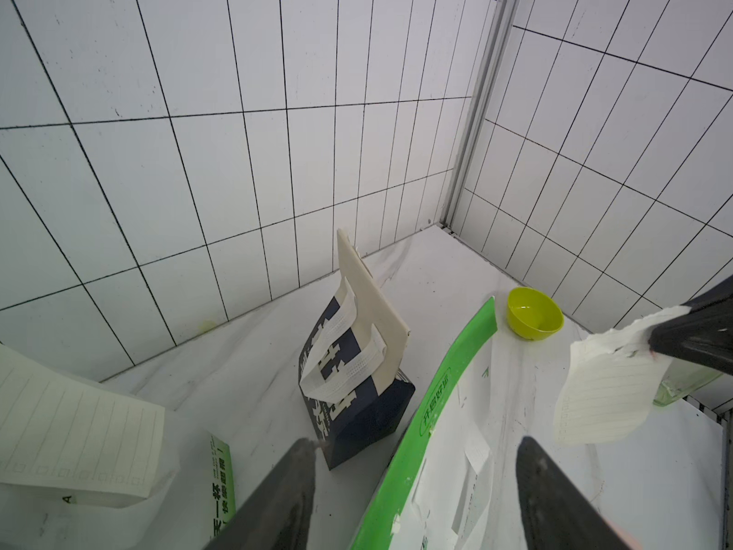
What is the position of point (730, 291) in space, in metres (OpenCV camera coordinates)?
(0.202, 0.008, 0.144)

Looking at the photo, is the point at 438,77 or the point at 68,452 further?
the point at 438,77

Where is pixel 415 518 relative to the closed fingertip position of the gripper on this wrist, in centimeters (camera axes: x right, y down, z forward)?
(1.6, 8.5, 8.7)

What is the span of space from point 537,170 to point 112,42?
2.239 ft

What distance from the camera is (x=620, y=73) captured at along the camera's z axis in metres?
0.473

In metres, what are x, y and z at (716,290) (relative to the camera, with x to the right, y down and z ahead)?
(0.200, 0.008, 0.150)

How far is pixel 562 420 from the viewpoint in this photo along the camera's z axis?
7.00 inches

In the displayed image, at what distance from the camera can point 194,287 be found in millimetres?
492

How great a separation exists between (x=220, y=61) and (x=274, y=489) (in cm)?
41.2

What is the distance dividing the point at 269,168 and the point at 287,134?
0.051 metres

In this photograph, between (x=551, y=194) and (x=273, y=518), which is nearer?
(x=273, y=518)

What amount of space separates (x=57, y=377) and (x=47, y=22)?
25.8cm

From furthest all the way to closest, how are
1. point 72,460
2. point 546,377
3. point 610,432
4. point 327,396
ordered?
point 546,377 → point 327,396 → point 72,460 → point 610,432

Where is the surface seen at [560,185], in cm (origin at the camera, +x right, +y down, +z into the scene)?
(41.7, -17.8, 60.8)

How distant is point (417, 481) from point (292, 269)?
466mm

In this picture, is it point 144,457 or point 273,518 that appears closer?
point 273,518

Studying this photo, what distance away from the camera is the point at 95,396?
0.249m

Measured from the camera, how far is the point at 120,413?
0.838 feet

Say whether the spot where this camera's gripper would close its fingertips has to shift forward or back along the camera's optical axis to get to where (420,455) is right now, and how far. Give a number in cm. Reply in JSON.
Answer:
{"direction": "forward", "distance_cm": 9.2}

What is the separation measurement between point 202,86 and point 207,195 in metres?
0.121

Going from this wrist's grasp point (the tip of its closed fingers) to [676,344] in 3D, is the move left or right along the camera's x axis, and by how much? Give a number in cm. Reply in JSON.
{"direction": "right", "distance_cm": 16.4}

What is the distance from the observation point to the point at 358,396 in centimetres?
30.7

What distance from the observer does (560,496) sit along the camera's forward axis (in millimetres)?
64

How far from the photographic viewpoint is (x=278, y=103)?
423mm

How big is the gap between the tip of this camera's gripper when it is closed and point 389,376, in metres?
0.190

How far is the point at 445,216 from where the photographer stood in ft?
2.841

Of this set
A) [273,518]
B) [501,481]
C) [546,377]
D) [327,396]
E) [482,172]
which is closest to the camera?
[273,518]
